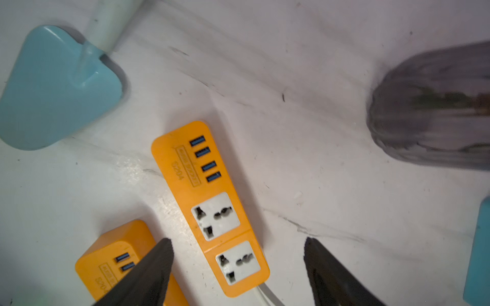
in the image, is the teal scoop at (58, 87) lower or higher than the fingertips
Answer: higher
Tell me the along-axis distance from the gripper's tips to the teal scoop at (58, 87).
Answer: about 8.3 cm
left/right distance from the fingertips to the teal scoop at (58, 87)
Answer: 14.9 cm to the left
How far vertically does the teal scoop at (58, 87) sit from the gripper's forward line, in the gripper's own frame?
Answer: 6.9 cm up
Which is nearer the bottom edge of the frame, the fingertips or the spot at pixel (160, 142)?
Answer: the fingertips
